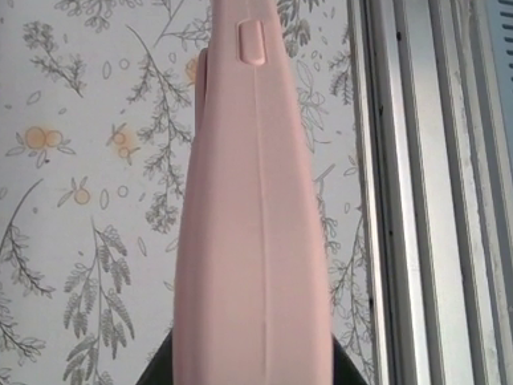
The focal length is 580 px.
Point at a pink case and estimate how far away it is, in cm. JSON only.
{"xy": [252, 258], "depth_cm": 6.1}
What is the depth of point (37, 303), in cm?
29.9
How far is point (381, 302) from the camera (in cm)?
34.9
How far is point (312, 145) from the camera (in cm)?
36.9
